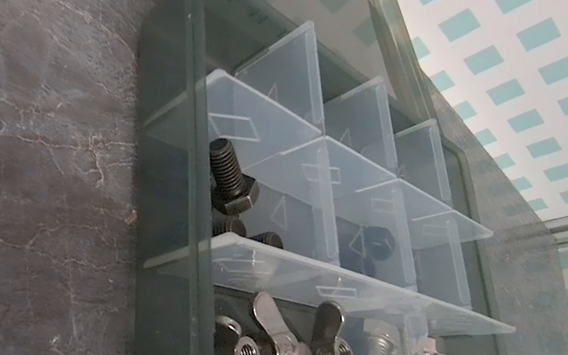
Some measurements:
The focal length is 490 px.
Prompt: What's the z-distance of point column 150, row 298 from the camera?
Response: Around 7.6 inches.

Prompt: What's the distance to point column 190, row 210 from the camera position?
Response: Around 7.3 inches.

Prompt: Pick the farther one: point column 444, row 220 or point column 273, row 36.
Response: Point column 444, row 220.

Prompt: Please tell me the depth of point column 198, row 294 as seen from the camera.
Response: Around 6.8 inches.

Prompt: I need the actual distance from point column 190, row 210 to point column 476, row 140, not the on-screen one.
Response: Around 22.2 inches.

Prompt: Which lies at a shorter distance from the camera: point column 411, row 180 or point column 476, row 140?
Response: Point column 411, row 180.

